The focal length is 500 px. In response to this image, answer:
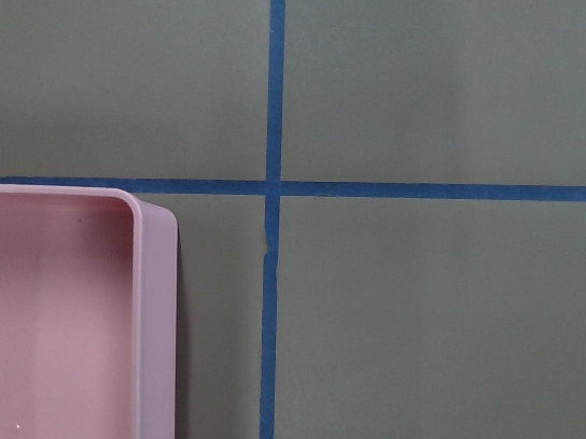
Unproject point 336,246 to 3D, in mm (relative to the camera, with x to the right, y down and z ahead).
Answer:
(30, 19, 343)

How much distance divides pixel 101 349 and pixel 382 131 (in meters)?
0.247

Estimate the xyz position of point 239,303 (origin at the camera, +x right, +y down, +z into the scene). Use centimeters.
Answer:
(-3.7, 5.9, 34.6)

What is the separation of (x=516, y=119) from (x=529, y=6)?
0.251ft

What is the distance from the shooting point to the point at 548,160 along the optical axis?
13.34 inches

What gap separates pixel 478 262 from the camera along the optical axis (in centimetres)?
34.1

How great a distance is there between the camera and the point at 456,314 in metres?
0.343

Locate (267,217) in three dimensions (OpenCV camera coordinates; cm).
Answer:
(-1.8, -0.1, 34.4)

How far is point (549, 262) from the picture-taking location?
34.0 cm

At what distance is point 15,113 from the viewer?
34.6 cm

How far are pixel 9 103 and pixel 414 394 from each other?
348mm

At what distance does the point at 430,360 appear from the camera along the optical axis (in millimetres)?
344

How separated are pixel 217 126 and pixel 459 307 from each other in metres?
0.207

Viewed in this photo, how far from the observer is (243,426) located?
0.347m

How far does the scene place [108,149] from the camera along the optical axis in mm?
345

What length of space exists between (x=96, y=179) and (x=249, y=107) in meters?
0.119

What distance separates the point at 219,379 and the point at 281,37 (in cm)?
24.1

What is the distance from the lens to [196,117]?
34.3 centimetres
